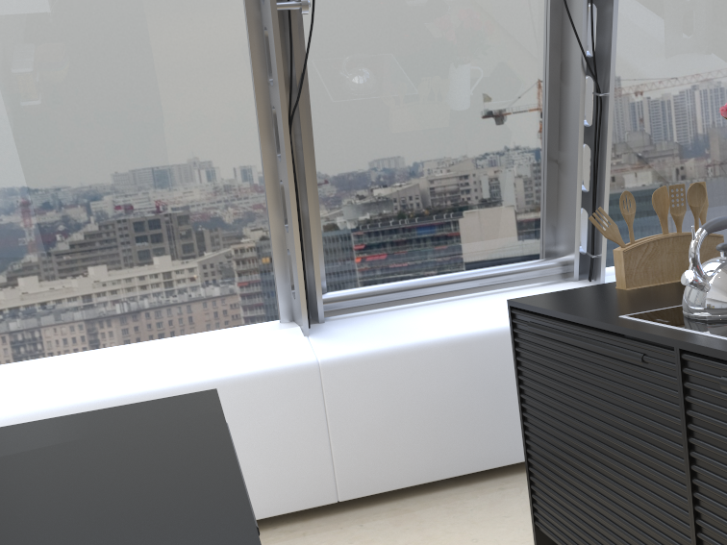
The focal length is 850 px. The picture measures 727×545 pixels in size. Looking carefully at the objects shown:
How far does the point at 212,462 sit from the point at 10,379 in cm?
227

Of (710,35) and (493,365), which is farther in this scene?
(710,35)

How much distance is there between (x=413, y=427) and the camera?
342cm

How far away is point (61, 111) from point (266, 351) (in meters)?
1.19

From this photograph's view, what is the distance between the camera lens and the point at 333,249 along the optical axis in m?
3.75

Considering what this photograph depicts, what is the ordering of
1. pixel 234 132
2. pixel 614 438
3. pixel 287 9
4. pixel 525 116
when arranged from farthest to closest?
pixel 525 116 > pixel 234 132 > pixel 287 9 > pixel 614 438

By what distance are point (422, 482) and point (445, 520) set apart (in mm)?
292

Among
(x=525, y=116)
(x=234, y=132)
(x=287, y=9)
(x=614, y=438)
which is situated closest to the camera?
(x=614, y=438)

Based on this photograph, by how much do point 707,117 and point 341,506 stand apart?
2.46 metres

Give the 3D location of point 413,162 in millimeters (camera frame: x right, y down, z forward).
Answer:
(220, -474, 3705)

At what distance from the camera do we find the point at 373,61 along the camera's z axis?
3514 mm

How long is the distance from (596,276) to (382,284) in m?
0.97

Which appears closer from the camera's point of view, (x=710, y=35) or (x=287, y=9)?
(x=287, y=9)

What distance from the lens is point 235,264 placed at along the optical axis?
12.0 feet

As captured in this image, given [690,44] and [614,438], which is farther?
[690,44]

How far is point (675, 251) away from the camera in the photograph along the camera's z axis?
8.55ft

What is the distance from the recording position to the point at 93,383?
3.26 m

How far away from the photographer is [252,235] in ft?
11.9

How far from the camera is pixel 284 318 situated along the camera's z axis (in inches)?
149

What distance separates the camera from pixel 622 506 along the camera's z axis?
2.16 metres

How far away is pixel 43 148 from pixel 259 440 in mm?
1383

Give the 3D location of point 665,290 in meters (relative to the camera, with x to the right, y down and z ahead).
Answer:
(0.89, 0.05, 2.46)

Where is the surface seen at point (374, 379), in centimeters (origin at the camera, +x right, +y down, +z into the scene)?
(4, 42, 337)
